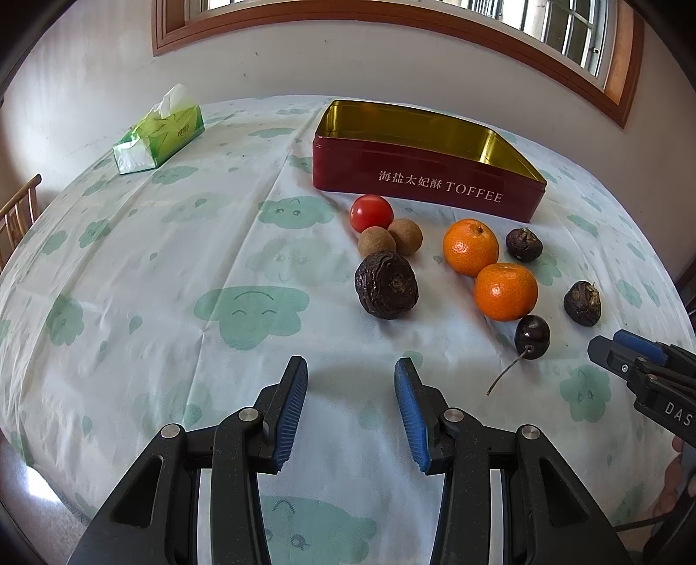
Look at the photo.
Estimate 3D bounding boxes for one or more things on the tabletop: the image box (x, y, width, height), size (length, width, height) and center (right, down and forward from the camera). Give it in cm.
1. dark dried fruit: [514, 315, 37, 45], [2.3, 2.1, 2.2], [11.0, 3.4, 13.3] cm
2. dark dried fruit: [355, 251, 63, 68], [3.5, 2.8, 2.9], [2.2, 0.6, 14.4] cm

